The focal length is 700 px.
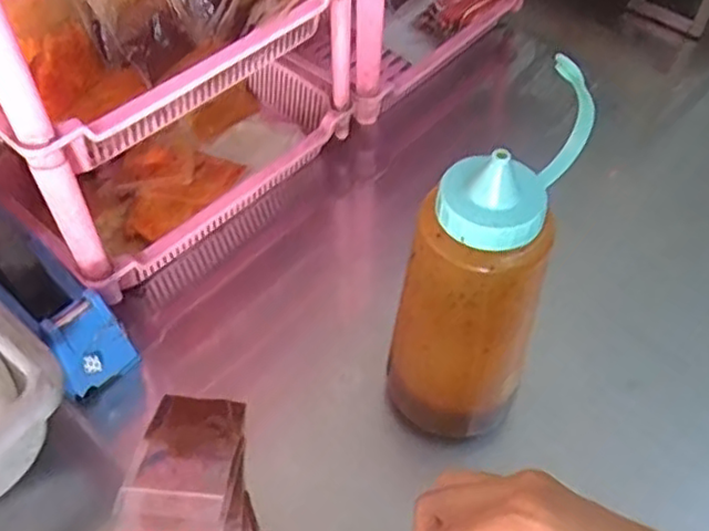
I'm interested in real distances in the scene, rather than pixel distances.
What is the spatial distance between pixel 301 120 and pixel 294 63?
0.058 meters

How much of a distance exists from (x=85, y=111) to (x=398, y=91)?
0.318 metres

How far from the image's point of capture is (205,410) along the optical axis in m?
0.528

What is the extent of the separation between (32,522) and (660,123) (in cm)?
80.7

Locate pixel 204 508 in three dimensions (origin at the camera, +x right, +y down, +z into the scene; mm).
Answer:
(-99, 160, 461)

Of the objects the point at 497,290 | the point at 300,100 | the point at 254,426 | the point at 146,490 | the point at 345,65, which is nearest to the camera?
the point at 497,290

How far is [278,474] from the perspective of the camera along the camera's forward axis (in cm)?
50.4

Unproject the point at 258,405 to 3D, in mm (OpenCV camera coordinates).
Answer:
(-73, 107, 534)

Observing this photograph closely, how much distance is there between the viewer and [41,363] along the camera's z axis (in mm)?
447

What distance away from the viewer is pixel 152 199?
0.622 meters

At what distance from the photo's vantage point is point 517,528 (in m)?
0.260

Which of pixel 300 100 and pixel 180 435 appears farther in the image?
pixel 300 100

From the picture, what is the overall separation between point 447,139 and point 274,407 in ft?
1.812

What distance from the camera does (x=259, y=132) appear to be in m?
0.721

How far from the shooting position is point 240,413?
52.7cm

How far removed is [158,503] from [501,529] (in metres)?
0.282

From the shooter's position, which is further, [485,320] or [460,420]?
[460,420]

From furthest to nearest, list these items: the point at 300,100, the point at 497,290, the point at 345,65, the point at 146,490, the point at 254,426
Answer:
the point at 300,100
the point at 345,65
the point at 254,426
the point at 146,490
the point at 497,290

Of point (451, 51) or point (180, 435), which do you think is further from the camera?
point (451, 51)

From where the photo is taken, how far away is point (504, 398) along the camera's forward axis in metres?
0.475

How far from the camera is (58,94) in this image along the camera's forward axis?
19.82 inches

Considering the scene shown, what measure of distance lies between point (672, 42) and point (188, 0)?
0.617m

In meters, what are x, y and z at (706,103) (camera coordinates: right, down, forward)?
(0.426, -0.197, 0.850)
